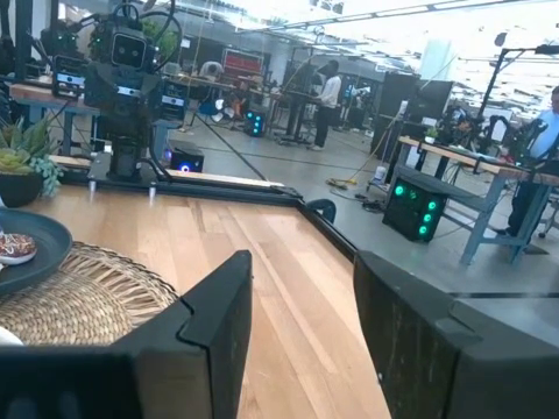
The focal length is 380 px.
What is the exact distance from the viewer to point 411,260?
275.2cm

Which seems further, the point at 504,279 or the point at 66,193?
the point at 504,279

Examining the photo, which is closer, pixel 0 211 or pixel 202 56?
pixel 0 211

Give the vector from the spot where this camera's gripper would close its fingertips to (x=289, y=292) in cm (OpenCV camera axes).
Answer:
(0.7, 8.8, 37.6)

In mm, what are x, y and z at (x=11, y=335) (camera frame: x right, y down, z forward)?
(-202, 95, 273)

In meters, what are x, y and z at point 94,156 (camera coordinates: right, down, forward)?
(-0.393, -0.113, 0.782)

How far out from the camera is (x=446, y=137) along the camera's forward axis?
10.091ft

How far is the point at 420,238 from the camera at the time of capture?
3084 mm

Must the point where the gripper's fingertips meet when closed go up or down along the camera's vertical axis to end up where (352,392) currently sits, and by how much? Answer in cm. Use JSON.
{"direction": "down", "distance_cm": 14.9}

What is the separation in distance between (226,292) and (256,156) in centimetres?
371.8

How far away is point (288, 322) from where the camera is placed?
426 mm

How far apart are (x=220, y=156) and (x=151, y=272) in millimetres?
3078

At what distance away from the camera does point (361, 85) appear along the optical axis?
466.0cm

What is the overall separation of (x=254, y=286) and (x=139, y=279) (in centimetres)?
14.1

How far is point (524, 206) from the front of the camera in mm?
3107

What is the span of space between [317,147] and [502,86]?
1943 millimetres

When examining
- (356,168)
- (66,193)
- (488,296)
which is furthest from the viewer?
(356,168)

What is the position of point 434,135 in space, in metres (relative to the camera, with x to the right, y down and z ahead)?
(1.229, -0.587, 3.060)

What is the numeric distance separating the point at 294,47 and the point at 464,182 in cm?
251.4

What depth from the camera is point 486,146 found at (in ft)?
9.996

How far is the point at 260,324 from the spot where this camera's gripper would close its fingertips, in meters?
0.320

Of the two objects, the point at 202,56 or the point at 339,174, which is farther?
the point at 202,56

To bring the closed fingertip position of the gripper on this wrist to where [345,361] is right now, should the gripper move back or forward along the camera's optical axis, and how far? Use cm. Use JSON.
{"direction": "forward", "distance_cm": 27.7}

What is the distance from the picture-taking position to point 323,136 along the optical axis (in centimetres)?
479.7

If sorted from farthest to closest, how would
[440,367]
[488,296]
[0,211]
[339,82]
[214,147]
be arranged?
1. [339,82]
2. [214,147]
3. [488,296]
4. [0,211]
5. [440,367]

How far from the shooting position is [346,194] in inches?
143.79

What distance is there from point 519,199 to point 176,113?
10.836 feet
